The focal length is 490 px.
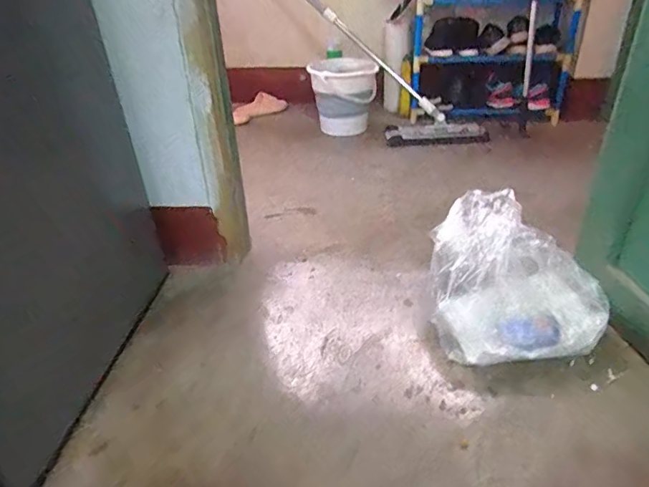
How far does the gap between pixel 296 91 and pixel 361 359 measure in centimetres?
142.7

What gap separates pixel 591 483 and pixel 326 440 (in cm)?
37.6

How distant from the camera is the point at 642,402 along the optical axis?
750 mm

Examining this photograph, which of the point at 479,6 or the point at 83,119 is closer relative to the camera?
the point at 83,119

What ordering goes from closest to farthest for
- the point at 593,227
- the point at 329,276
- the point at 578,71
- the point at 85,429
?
1. the point at 85,429
2. the point at 593,227
3. the point at 329,276
4. the point at 578,71

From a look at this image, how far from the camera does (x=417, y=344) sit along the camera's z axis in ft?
2.96

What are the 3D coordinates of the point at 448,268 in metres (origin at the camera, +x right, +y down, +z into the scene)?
(0.232, 0.046, 0.905)

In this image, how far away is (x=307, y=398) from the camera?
825 mm

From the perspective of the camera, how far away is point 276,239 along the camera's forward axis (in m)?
1.20

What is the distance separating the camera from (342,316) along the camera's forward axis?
3.203 ft

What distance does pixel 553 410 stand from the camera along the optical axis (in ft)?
2.52

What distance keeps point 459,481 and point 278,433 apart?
27.8 cm

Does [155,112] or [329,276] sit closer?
[155,112]

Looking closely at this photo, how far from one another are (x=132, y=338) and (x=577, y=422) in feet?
2.58

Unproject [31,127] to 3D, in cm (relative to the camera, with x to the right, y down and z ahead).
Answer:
(-52.5, -20.7, 86.8)

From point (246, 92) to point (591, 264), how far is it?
1.53 metres

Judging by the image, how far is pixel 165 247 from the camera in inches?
42.42

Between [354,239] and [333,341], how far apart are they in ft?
1.12

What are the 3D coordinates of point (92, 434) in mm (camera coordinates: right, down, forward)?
(-365, 299, 761)

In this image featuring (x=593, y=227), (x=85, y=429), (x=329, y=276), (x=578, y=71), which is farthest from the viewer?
(x=578, y=71)

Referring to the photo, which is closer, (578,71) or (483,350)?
(483,350)

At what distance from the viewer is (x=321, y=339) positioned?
0.93 metres

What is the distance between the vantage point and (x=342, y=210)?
130.9cm
